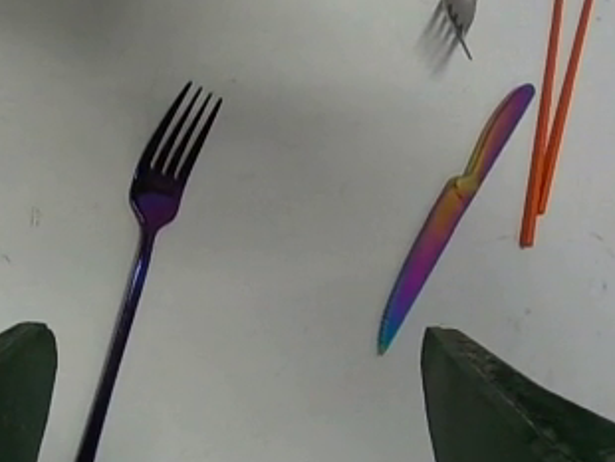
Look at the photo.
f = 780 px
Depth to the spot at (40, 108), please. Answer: roughly 291 millimetres
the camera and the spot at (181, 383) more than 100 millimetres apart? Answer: yes
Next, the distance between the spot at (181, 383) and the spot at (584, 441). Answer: roughly 252 millimetres
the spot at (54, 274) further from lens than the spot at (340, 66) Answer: no
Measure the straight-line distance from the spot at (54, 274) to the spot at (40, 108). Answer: roughly 63 millimetres
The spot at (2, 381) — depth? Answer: roughly 119 millimetres
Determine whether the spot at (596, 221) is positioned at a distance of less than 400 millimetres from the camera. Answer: no
